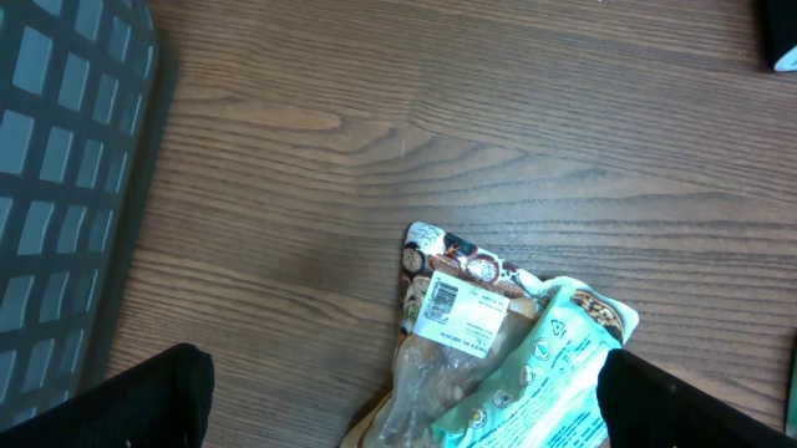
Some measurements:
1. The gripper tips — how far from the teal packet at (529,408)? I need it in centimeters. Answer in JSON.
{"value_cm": 16.0}
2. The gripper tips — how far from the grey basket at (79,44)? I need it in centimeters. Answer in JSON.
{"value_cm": 21.4}
